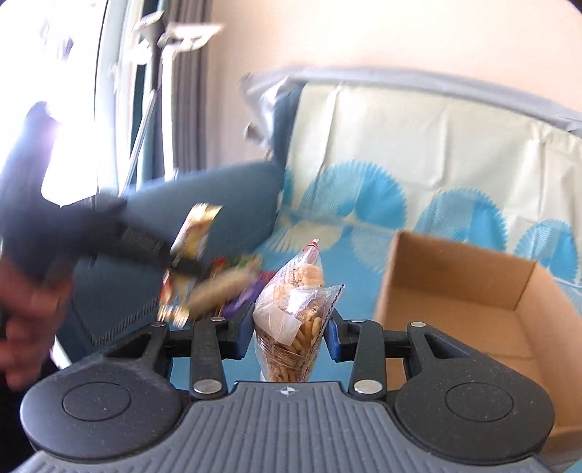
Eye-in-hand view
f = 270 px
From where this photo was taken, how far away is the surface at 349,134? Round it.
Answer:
66 centimeters.
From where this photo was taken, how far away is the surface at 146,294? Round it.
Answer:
33 centimeters.
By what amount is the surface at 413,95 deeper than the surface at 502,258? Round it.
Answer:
24 centimeters.
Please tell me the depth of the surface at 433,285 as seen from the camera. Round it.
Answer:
42 centimeters.
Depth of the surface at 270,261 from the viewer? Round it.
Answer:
57 centimeters.
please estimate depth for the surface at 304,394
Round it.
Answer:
5 centimeters.
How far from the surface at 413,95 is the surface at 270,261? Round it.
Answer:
56 centimeters.
